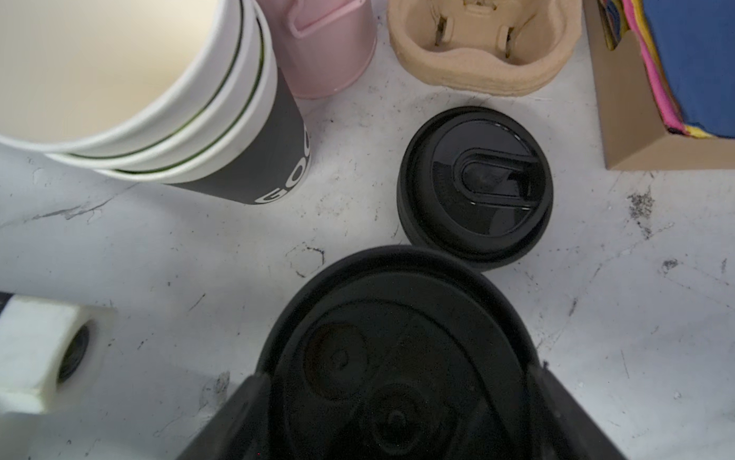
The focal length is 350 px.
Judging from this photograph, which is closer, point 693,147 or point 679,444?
point 693,147

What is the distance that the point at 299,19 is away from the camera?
6.76 inches

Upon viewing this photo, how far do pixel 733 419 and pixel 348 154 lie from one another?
266 mm

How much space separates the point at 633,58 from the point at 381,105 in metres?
0.15

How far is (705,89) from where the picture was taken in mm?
163

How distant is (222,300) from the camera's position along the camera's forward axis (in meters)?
0.24

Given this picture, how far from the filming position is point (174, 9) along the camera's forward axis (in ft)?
0.47

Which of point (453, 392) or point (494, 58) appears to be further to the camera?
point (494, 58)

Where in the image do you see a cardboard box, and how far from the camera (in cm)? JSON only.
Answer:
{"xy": [628, 123], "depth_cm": 19.0}

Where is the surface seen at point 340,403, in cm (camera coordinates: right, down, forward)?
(-0.7, 4.3, 10.0)

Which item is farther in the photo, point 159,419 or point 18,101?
point 159,419

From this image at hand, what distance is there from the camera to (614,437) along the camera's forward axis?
0.20 m

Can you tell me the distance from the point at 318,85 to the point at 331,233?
0.09m

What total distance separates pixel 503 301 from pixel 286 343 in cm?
6.2

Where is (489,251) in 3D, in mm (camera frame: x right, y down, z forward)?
(65, 10, 185)

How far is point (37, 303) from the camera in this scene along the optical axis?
126mm

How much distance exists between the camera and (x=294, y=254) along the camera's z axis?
0.23 m

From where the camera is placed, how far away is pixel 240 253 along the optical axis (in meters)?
0.24
